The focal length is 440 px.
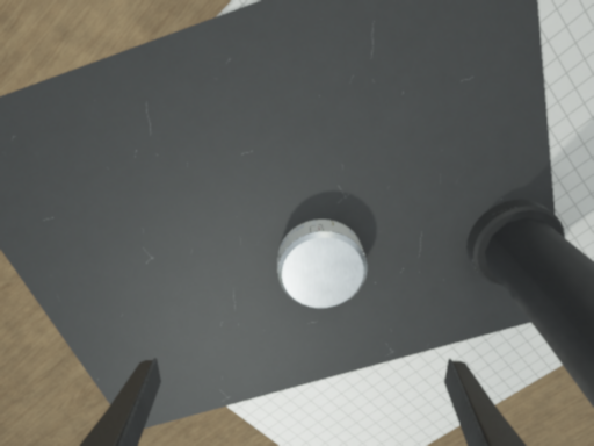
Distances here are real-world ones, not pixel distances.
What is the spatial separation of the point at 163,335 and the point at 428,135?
1.129 feet

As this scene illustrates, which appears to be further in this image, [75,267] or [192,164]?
[75,267]

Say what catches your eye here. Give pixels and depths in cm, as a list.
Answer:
- can (321, 264): 41.6 cm

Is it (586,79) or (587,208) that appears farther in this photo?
(587,208)

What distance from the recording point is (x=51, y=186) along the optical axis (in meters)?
0.41

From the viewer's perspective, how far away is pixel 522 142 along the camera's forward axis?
40.9 centimetres

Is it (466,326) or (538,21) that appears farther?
(466,326)

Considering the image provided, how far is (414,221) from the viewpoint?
44.0cm

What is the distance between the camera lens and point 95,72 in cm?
37.0

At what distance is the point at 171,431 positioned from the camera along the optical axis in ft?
6.14

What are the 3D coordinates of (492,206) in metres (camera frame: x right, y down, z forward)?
(0.191, -0.016, 0.436)

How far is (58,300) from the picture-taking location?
0.46 metres

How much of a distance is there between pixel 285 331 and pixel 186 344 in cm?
11.2

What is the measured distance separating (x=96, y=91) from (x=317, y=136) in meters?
0.19

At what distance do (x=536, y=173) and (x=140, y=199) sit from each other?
37.5 cm

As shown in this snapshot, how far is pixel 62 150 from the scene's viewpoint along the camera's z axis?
396mm

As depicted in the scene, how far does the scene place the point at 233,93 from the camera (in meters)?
0.38

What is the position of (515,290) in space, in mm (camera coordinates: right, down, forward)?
(185, 57, 376)
